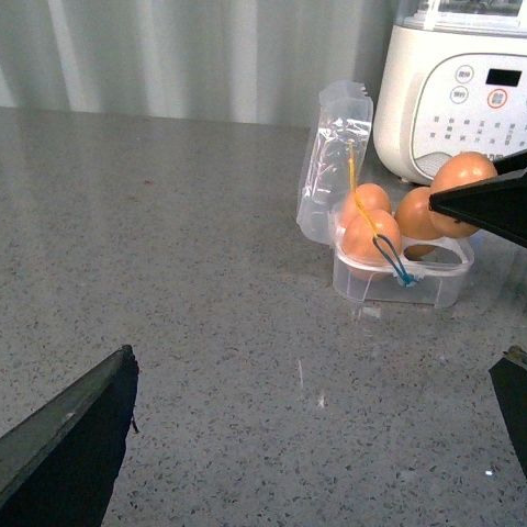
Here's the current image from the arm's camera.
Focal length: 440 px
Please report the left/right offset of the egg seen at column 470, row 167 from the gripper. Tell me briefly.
From here, 11.7 cm right.

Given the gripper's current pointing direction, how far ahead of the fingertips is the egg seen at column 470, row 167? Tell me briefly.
19.9 cm from the fingertips.

